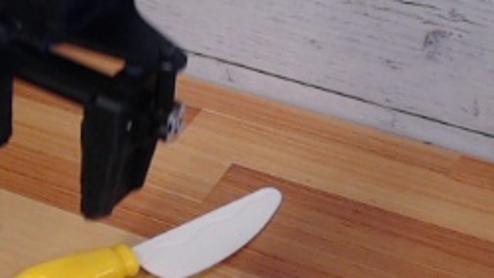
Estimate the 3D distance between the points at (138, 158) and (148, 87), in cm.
3.7
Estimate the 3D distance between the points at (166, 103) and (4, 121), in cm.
8.6
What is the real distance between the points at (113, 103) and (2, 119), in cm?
7.8
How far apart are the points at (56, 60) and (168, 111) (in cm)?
4.6
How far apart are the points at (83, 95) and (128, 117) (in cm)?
2.2
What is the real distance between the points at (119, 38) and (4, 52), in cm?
4.7
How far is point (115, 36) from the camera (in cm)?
37.1
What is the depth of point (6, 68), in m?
0.399
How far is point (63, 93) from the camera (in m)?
0.391
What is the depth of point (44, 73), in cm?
39.1
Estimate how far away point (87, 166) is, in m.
0.390
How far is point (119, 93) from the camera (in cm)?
37.3
